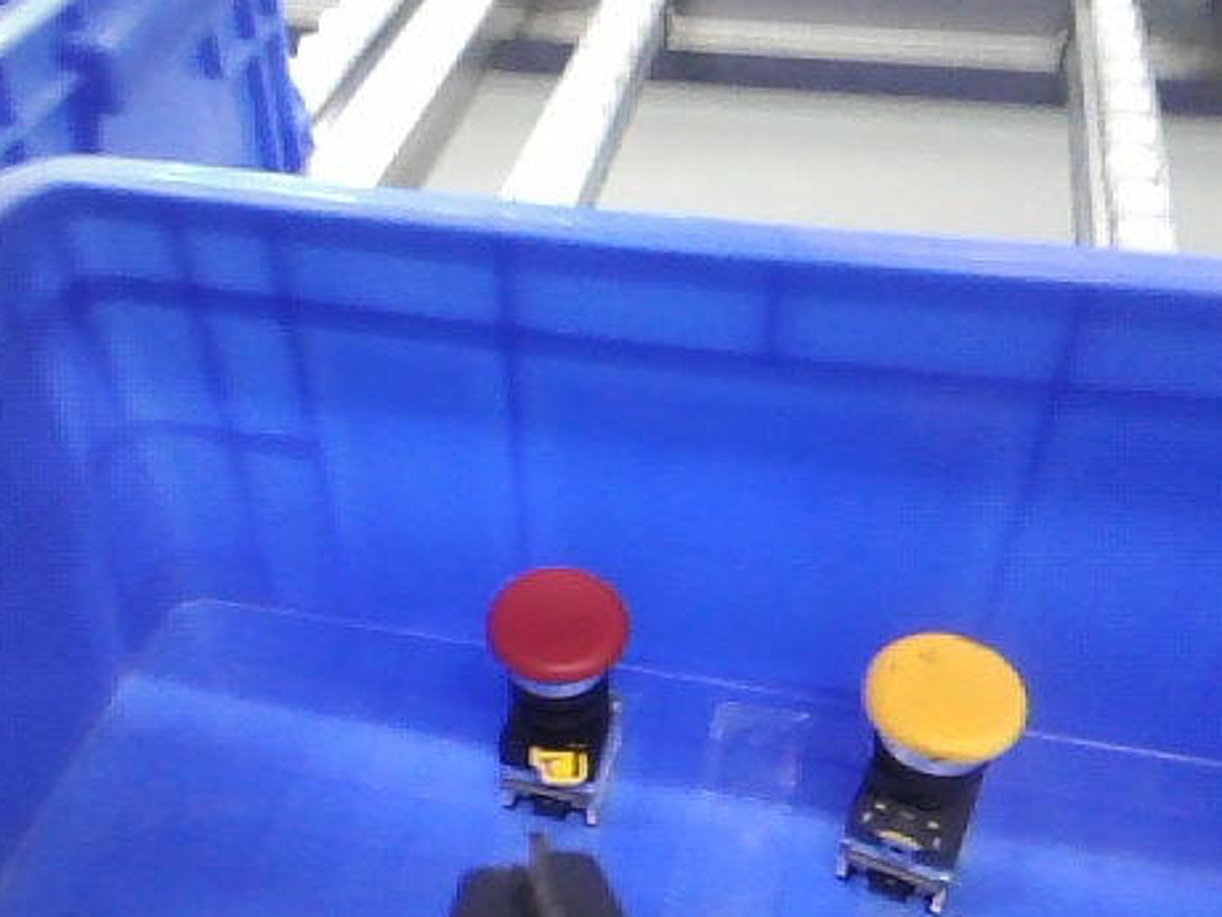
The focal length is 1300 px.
Is the yellow button @ 944,697's width bigger than 7 centimetres? Reply YES or NO. -> NO
Is the red button @ 559,620's width bigger than 7 centimetres? Reply YES or NO. -> NO
Which is the closer of the two, the blue crate @ 86,564 or the red button @ 559,620? -> the red button
Give me the range from the camera to the yellow button @ 944,697. No need to be exact. Spell it out. -> thirty centimetres
What is the Euclidean distance between the blue crate @ 86,564 and the red button @ 559,620? No need to be exact. Spell it out. -> fifteen centimetres
